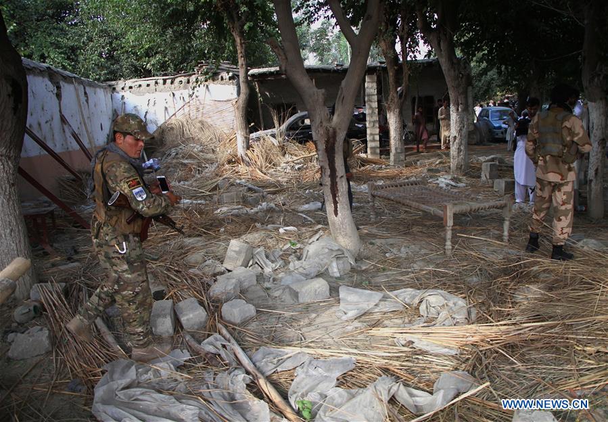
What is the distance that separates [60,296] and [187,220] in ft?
8.39

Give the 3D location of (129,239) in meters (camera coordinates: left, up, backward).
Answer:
(1.18, -0.20, -3.03)

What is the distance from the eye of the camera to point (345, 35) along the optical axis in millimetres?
4688

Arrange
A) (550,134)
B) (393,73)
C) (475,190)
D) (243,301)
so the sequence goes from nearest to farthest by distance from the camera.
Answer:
(243,301) < (550,134) < (475,190) < (393,73)

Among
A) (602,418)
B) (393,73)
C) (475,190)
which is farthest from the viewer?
(393,73)

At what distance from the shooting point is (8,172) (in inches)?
152

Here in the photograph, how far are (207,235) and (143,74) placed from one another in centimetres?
1340

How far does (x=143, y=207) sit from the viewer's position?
284 centimetres

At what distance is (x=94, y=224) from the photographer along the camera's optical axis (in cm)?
305

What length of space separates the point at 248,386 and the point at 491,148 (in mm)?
14415

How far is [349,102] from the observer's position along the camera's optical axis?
15.1ft

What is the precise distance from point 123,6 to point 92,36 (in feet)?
7.02

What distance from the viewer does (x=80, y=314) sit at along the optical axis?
322 centimetres

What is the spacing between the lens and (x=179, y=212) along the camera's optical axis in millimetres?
6555

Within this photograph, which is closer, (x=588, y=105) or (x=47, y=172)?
(x=588, y=105)

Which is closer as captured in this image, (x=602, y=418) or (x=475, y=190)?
(x=602, y=418)

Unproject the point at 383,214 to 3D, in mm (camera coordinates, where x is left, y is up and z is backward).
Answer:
(-1139, -54, -6426)

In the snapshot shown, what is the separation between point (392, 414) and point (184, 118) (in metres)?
12.3

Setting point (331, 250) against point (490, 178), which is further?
point (490, 178)

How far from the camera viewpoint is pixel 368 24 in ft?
14.7

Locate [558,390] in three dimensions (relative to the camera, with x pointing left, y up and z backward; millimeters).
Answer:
(-1427, -1005, -2498)

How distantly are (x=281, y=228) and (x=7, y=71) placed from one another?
3.22m

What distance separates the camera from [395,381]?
264 cm
